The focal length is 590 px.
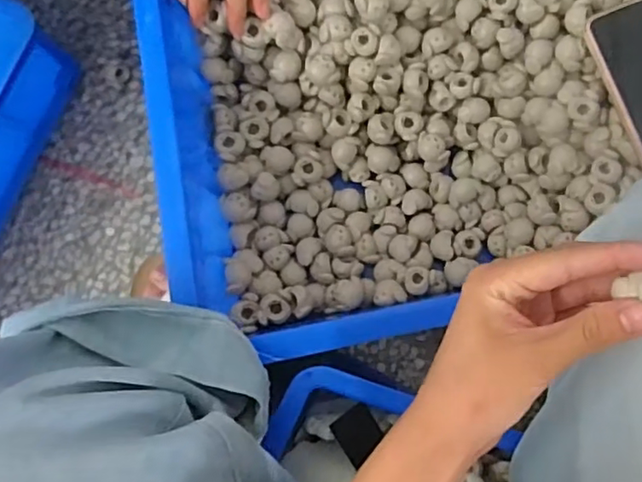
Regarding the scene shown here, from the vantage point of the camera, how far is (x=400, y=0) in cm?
51.4

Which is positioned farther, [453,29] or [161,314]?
[453,29]

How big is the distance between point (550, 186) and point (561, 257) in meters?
0.296

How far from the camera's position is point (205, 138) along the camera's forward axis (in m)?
0.545

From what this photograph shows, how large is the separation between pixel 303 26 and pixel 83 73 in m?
0.312

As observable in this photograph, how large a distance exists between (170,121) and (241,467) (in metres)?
0.268

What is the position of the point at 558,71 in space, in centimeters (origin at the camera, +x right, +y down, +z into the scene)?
(21.8, -15.5, 50.5)

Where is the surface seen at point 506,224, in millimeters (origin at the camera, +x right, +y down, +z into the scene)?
(176, -16, 531)

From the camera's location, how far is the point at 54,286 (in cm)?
71.3

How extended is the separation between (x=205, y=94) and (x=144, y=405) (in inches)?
12.30

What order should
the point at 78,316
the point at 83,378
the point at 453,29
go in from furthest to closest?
the point at 453,29, the point at 78,316, the point at 83,378

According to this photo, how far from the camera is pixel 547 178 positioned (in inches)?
20.39

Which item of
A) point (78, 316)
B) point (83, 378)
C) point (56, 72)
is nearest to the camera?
point (83, 378)

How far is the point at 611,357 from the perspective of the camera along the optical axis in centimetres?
32.6

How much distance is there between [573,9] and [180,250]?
1.277 ft

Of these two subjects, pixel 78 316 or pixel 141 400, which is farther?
pixel 78 316

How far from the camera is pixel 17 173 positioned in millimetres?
696

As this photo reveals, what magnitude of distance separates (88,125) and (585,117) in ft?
1.792

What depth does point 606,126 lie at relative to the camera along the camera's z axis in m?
0.492

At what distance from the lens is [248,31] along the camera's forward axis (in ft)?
1.728

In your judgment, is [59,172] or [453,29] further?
[59,172]

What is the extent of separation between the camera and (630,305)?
227 mm

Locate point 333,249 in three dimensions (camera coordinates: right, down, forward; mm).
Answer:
(16, 7, 547)
